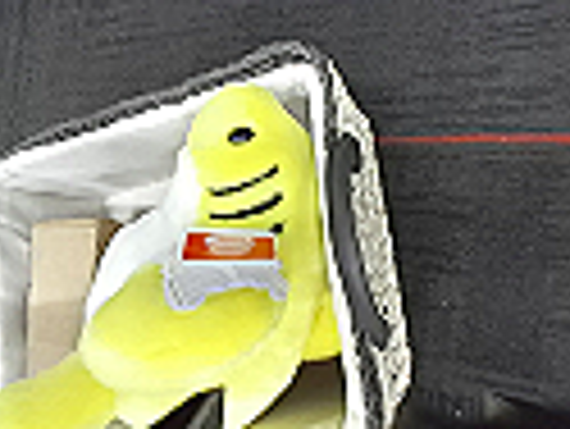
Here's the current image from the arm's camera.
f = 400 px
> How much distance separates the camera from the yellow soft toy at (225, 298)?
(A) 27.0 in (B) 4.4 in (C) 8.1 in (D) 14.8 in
(C) 8.1 in
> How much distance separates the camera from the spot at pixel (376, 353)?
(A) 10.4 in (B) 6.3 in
(A) 10.4 in
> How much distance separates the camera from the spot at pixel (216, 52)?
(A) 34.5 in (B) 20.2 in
(B) 20.2 in
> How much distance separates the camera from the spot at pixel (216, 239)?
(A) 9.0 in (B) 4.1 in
(A) 9.0 in
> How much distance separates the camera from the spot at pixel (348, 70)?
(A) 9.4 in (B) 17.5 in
(B) 17.5 in
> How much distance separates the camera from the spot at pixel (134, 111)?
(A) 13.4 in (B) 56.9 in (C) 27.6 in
(A) 13.4 in
